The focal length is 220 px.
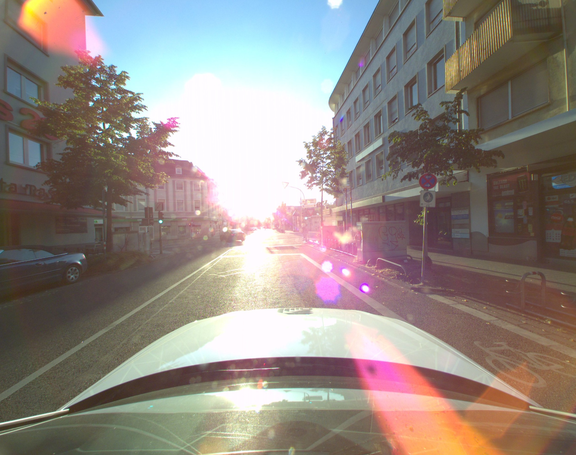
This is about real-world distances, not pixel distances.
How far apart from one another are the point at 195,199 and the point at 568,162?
4311 centimetres

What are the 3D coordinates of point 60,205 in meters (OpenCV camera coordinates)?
(-12.38, -1.08, 11.51)

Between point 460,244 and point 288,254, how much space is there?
8336 millimetres

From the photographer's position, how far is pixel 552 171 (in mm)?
6600

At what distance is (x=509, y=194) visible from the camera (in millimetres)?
7881

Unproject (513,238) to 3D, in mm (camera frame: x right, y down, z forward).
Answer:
(8019, 425, 7797)

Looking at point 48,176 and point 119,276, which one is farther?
point 48,176

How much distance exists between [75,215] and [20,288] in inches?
249

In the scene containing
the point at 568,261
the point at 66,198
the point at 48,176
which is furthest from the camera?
the point at 48,176

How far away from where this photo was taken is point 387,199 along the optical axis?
42.2 feet

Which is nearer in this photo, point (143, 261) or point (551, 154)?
point (551, 154)

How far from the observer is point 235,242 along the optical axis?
24.4 m

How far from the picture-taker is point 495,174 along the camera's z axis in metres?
8.32

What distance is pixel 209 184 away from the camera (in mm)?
43851

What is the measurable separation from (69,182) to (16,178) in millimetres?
2421

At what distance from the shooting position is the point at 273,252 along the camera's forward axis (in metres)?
13.6

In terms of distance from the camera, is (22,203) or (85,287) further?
(22,203)

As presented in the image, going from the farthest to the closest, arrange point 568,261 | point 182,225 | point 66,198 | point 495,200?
point 182,225, point 66,198, point 495,200, point 568,261

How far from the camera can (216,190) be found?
4995 cm

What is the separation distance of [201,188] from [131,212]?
460 inches

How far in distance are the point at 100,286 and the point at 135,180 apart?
531cm

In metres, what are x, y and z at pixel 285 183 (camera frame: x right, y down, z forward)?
(-0.69, -4.27, 21.70)

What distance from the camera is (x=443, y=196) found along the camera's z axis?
11.8 meters
